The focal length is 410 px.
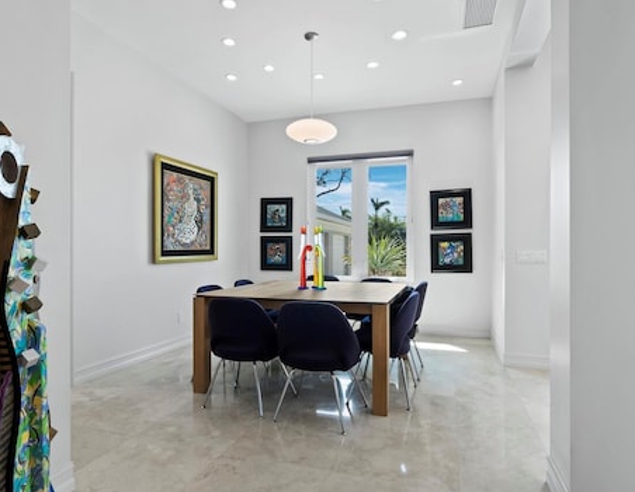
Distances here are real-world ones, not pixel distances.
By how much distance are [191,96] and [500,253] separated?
152 inches

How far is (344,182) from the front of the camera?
19.2ft

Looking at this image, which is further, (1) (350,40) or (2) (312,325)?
(1) (350,40)

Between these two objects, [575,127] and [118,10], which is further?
[118,10]

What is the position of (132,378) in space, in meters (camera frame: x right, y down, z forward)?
(-1.57, 1.12, 3.44)

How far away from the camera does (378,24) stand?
346 centimetres

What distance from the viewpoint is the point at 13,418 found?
1225 mm

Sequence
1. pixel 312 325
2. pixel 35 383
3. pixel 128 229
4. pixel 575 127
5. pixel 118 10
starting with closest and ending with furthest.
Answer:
pixel 35 383 → pixel 575 127 → pixel 312 325 → pixel 118 10 → pixel 128 229

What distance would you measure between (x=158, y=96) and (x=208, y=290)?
7.05 ft

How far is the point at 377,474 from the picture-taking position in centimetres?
202

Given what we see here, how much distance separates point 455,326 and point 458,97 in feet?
9.45

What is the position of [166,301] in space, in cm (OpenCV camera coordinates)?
(-160, 59, 432)

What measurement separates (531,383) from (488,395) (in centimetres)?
57

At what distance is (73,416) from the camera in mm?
2658

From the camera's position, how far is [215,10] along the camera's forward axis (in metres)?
3.19

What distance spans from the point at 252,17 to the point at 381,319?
2.56 metres

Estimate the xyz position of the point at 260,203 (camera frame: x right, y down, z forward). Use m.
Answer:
(-0.84, -0.63, 6.05)

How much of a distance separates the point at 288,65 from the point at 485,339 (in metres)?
3.91

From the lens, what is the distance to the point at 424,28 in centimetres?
355

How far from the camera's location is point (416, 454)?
87.4 inches

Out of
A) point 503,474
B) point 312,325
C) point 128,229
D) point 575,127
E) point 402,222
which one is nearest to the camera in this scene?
point 575,127

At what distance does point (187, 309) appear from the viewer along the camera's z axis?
15.3 ft

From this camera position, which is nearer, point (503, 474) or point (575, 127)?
point (575, 127)
